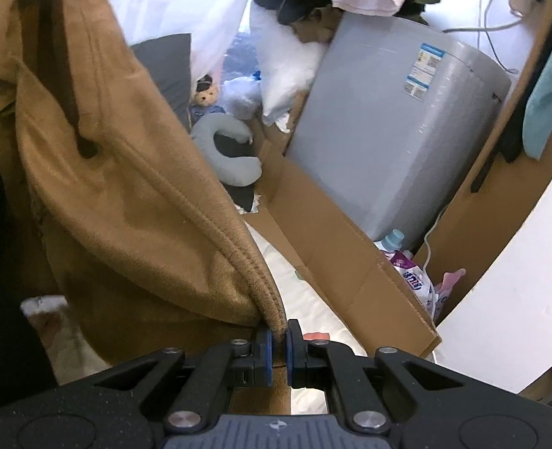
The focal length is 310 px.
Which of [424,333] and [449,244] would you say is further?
[449,244]

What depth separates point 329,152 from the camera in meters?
0.923

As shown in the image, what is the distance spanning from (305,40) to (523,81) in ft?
2.257

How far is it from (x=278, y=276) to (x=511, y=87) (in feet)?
3.062

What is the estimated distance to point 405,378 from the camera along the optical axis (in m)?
0.068

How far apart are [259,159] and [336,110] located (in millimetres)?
354

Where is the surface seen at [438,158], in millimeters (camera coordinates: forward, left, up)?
(770, -440, 190)

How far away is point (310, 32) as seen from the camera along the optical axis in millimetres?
907

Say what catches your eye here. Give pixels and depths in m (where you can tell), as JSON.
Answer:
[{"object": "flattened brown cardboard box", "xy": [325, 229], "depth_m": 0.884}, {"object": "tan fleece garment", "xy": [113, 169]}, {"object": "grey washing machine", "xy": [392, 135], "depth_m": 0.742}]

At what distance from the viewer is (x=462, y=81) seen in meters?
0.614

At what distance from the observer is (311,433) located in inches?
1.97

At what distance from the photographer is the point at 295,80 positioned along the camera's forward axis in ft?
3.153

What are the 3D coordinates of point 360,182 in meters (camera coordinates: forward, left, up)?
(0.839, -0.230, 0.116)

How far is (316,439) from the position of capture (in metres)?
0.048

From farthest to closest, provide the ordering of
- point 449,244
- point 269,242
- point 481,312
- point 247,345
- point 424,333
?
point 269,242, point 449,244, point 424,333, point 481,312, point 247,345

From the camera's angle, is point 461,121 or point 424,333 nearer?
point 424,333

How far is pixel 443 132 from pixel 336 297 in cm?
53.3

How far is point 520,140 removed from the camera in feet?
2.059
